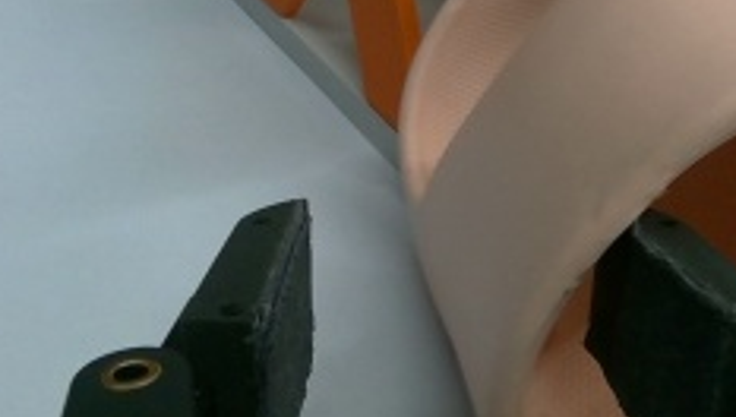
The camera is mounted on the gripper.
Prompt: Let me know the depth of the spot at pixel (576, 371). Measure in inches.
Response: 6.0

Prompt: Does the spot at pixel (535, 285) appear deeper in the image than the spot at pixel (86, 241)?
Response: No.

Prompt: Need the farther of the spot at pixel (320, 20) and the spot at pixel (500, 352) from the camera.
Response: spot at pixel (320, 20)

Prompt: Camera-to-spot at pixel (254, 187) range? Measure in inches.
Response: 8.7

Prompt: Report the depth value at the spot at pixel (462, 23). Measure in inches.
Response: 7.3

